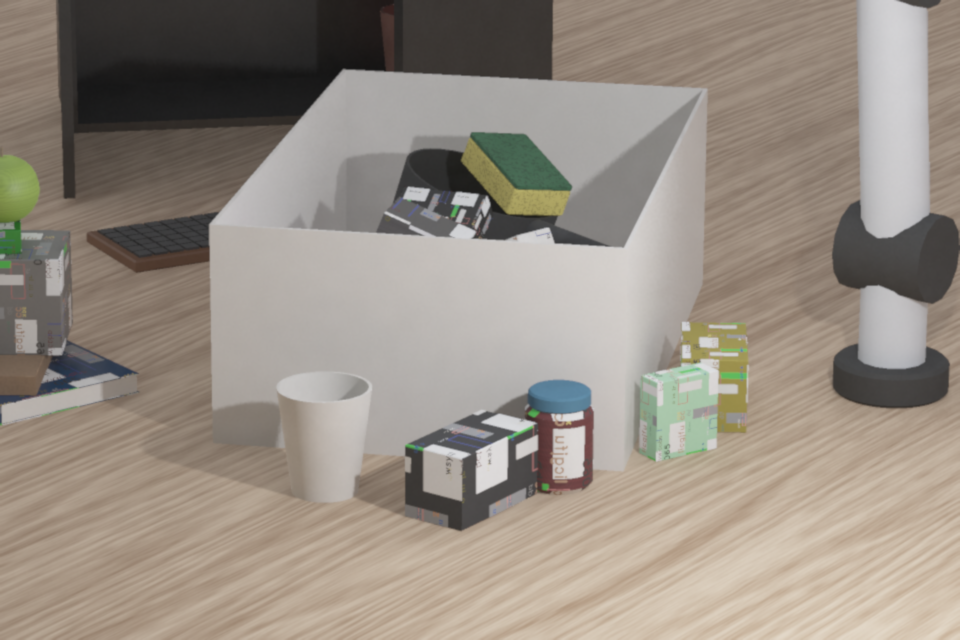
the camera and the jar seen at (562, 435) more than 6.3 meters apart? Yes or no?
No
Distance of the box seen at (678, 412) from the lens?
3.72 meters
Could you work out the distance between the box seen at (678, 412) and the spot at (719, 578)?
0.31 meters
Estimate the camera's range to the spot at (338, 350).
3.71 meters
